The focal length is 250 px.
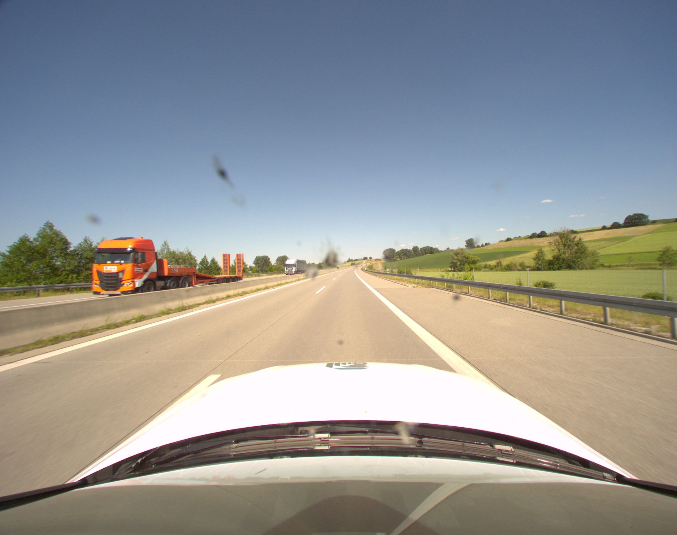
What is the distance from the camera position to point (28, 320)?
536 cm

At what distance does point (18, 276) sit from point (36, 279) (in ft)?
3.70

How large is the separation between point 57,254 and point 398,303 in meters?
28.7

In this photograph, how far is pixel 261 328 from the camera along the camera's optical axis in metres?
6.56

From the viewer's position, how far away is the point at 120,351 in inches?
191

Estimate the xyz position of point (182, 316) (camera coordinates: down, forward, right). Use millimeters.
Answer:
(1672, 8461, -5356)

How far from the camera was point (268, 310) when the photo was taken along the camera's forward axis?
31.1 feet

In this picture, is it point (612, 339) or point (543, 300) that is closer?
point (612, 339)

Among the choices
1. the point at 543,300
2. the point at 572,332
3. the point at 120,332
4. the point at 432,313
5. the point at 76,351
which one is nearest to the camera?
the point at 76,351

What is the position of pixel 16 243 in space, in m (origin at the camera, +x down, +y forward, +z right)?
(-1.76, 19.98, -25.79)

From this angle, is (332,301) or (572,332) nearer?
(572,332)

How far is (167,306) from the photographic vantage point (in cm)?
929

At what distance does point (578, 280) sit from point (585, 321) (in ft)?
309

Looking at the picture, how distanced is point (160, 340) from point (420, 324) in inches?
246

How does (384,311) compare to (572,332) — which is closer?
(572,332)

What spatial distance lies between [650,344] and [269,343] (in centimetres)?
733

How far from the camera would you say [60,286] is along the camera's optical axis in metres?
18.2

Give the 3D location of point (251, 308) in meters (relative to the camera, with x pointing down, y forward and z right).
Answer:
(1.67, 10.14, -3.69)

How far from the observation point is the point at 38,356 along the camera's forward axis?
181 inches

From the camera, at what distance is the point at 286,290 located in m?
18.0

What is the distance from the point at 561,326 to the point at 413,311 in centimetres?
391

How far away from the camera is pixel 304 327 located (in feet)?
21.6

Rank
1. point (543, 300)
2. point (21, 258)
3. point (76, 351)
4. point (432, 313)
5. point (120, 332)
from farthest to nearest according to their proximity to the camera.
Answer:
point (21, 258) > point (543, 300) > point (432, 313) > point (120, 332) > point (76, 351)
